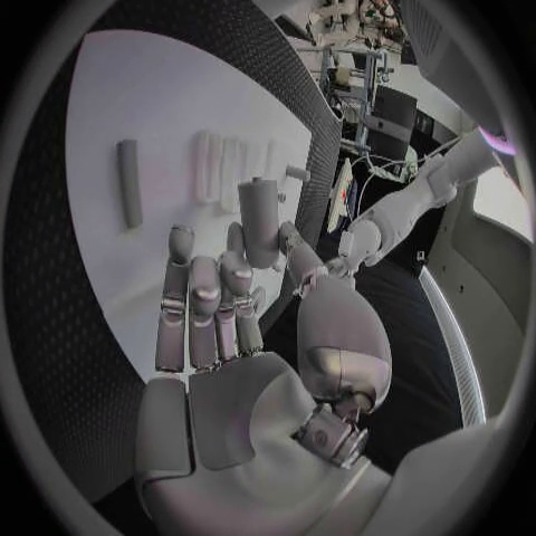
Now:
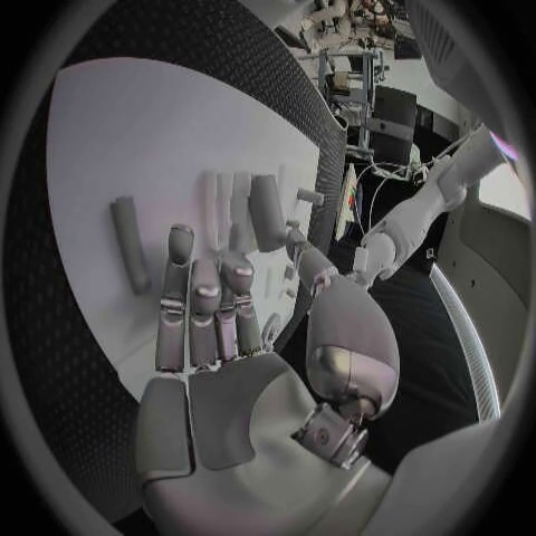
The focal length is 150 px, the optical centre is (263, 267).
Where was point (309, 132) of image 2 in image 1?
[302, 116]
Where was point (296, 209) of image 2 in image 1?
[285, 184]
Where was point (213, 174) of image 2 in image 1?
[206, 133]
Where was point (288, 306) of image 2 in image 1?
[275, 282]
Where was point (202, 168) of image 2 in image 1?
[197, 128]
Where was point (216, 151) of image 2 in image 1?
[210, 116]
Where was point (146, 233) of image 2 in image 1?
[144, 176]
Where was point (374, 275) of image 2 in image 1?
[359, 260]
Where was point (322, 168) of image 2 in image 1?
[314, 152]
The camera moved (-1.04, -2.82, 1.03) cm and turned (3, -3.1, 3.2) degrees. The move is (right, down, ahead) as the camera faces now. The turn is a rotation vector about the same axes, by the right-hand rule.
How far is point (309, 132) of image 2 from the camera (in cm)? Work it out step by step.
Match in image 1: (302, 116)
Lens distortion: too large to triangulate
Depth by eye ≈ 22.7 cm
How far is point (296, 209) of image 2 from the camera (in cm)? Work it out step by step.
Match in image 1: (285, 184)
Lens distortion: too large to triangulate
Depth by eye ≈ 24.8 cm
